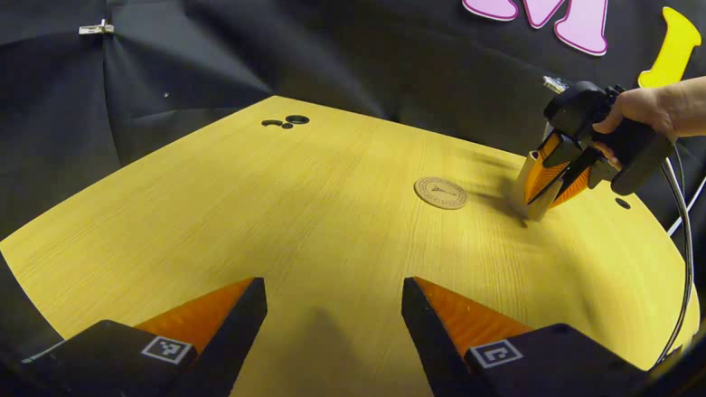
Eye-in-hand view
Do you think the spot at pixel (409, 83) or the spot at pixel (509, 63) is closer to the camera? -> spot at pixel (509, 63)
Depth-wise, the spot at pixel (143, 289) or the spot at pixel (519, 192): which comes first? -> spot at pixel (143, 289)
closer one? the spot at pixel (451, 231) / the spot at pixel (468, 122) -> spot at pixel (451, 231)
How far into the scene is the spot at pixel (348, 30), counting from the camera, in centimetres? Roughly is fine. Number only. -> 52
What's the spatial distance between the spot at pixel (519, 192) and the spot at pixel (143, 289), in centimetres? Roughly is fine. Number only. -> 52
